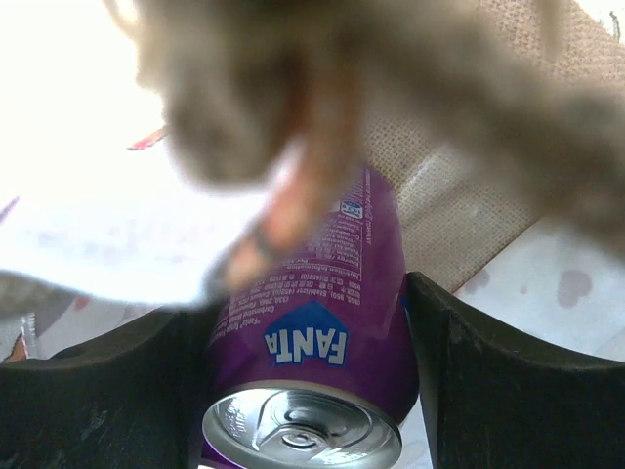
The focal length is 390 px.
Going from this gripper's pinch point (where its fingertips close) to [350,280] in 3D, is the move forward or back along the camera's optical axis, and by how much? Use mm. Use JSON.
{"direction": "back", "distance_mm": 43}

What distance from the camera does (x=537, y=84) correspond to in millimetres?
142

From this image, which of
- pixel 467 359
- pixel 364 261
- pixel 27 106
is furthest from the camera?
pixel 27 106

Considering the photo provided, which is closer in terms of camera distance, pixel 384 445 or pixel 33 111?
pixel 384 445

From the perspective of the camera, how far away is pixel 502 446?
0.061 m

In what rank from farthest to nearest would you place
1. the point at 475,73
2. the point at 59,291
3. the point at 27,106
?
the point at 59,291
the point at 27,106
the point at 475,73

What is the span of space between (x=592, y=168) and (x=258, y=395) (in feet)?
0.509

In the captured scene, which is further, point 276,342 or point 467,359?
point 276,342

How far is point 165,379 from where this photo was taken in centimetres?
6.7

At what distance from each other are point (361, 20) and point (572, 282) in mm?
128

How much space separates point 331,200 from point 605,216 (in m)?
0.104

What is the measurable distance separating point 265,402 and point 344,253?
47 mm

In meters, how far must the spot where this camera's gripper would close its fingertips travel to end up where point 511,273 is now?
0.095

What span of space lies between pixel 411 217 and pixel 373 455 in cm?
11.2

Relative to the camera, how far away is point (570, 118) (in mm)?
147

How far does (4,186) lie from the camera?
0.211m

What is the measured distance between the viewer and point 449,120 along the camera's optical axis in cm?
15.6

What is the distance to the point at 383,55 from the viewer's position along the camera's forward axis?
144 mm

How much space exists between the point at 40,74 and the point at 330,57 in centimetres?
13.2

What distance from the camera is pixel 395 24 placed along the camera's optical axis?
0.450 ft

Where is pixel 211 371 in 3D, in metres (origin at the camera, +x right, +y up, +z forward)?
(-0.027, -0.033, 0.094)

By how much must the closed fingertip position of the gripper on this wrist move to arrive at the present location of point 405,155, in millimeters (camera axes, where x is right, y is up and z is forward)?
(39, 52, 18)

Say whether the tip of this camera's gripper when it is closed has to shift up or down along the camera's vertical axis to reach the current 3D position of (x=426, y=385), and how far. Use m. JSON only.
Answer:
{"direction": "down", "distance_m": 0.018}

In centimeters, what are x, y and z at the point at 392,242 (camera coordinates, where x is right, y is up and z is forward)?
(2.6, -0.1, 13.7)

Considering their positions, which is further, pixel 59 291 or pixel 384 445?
pixel 59 291

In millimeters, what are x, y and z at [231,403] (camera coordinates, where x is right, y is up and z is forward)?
(-21, -39, 92)

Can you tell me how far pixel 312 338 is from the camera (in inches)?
3.61
